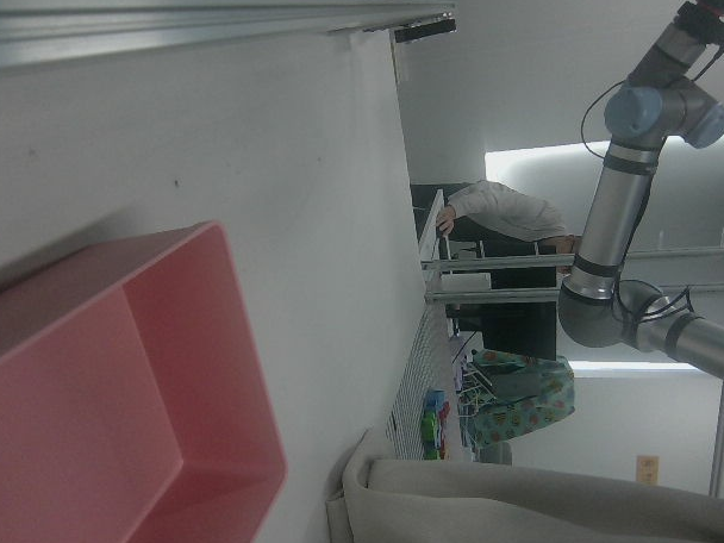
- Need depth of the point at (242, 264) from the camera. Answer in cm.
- 62.2cm
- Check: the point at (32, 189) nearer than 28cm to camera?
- nope
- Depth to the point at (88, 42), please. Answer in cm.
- 16.0cm
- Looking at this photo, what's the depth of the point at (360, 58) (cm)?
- 108.6cm
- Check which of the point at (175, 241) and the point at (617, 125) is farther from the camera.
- the point at (617, 125)
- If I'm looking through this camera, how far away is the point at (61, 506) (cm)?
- 37.5cm
